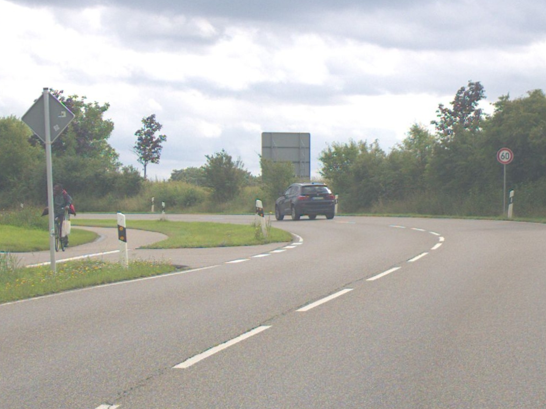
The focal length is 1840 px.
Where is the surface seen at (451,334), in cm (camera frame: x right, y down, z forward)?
(157, 114, 1633)

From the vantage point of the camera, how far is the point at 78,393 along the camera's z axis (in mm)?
12124

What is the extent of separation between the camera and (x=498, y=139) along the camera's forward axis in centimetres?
7810

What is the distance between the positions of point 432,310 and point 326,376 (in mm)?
6513

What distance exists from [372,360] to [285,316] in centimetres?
449

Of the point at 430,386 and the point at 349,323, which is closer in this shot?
the point at 430,386

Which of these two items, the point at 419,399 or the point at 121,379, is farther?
the point at 121,379

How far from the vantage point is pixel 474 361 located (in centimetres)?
1427

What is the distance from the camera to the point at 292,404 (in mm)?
11627

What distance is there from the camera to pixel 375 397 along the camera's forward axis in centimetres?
1208

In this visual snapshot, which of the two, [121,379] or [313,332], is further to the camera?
[313,332]

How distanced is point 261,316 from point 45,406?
7445 millimetres

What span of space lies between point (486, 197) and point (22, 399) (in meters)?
69.2

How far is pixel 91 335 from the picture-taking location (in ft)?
54.4

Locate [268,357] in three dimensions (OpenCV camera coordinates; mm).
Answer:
(-38, 1196, 14555)

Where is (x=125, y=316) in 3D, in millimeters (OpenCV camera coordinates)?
(-1513, 1144, 18845)

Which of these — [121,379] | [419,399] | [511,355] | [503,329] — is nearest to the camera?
[419,399]

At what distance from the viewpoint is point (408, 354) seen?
48.5 feet

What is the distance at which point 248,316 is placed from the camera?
741 inches

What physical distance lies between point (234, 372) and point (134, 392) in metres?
1.35

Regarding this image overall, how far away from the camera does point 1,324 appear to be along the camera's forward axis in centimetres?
1802

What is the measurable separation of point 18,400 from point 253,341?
444cm

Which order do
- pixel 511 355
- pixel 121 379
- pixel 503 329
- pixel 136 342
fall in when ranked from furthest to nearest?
pixel 503 329
pixel 136 342
pixel 511 355
pixel 121 379
